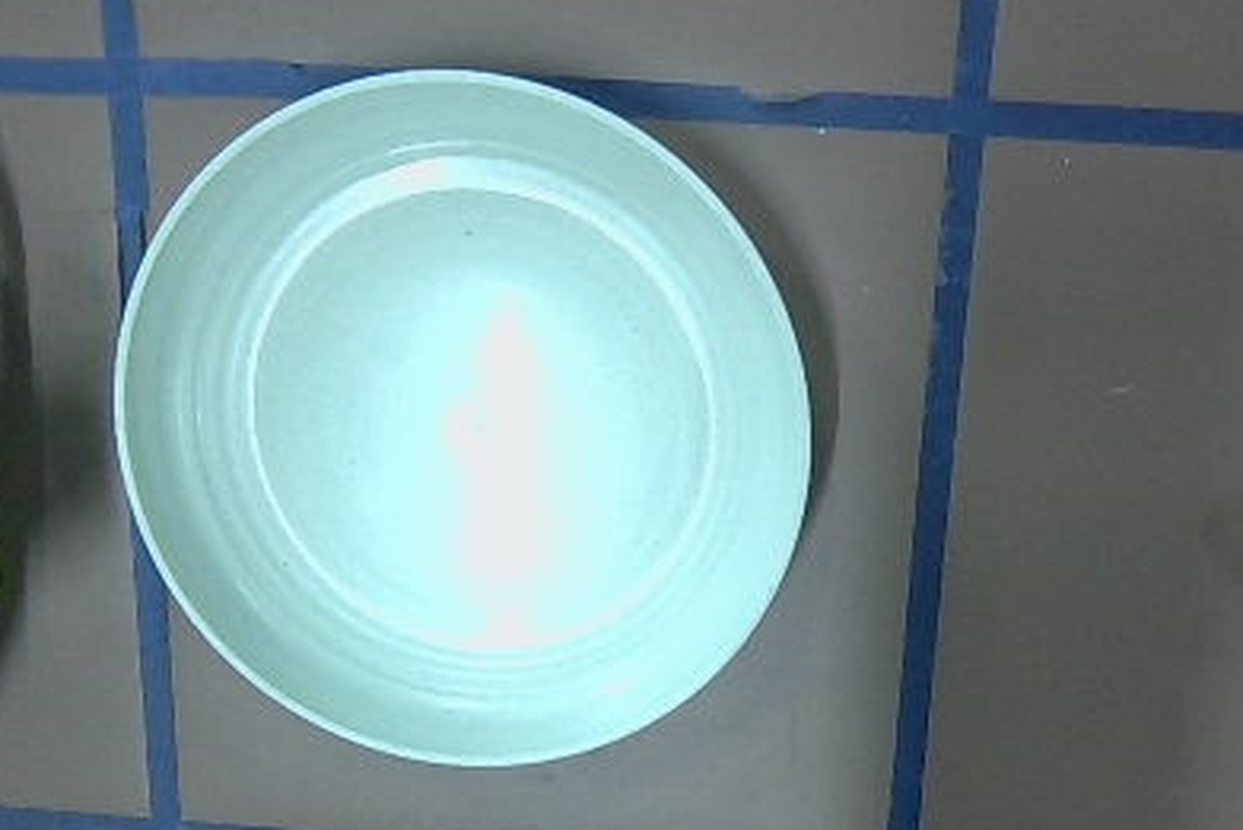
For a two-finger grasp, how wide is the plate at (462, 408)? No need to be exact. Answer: About 19 cm
